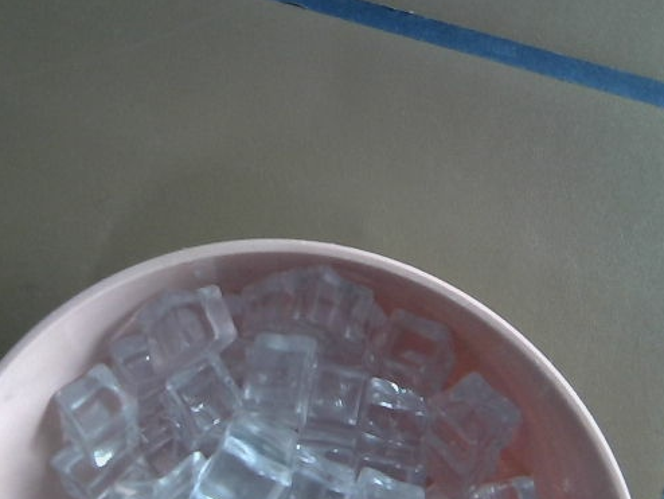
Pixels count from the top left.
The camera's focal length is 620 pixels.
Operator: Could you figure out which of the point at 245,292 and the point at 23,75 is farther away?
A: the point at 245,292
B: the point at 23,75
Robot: B
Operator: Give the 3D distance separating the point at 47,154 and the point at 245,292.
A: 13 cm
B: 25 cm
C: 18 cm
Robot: A
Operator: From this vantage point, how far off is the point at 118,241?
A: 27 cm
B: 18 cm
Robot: A
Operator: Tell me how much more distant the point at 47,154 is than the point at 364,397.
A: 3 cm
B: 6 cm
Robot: B
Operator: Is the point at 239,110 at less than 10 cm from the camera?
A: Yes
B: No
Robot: B
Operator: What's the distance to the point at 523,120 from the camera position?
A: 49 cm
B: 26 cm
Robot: B
